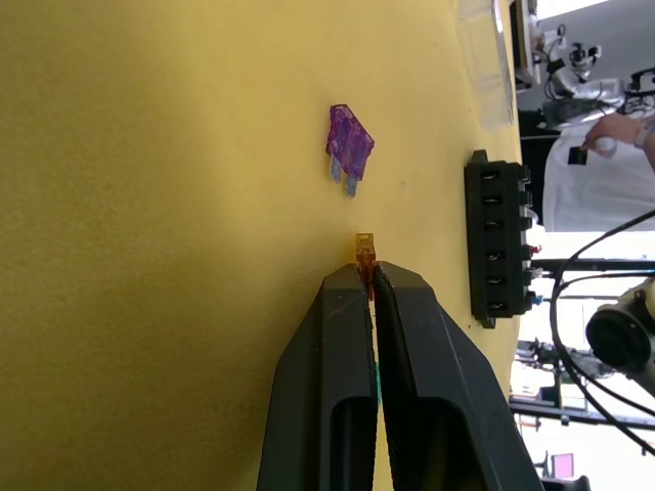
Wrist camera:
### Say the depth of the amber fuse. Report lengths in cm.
10.4 cm

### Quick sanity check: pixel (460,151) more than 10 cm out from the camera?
yes

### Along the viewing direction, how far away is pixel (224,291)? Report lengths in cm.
6.8 cm

